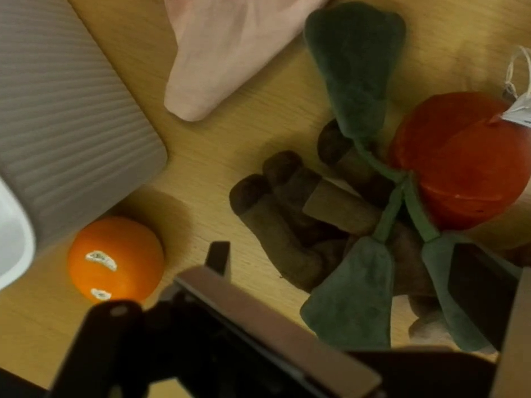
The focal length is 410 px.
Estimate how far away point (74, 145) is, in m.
0.233
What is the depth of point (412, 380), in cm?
8.4
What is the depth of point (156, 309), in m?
0.111
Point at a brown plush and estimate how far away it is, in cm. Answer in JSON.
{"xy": [291, 230], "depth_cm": 28.7}
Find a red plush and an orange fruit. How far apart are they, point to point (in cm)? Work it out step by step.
Red plush: pixel (464, 160), depth: about 21.2 cm
Orange fruit: pixel (116, 258), depth: about 31.1 cm
Gap across the image: about 22.5 cm
Depth gap = 31.1 - 21.2 = 9.9 cm
Total distance = sqrt(gap across the image^2 + depth gap^2) = sqrt(22.5^2 + 9.9^2) = 24.6 cm
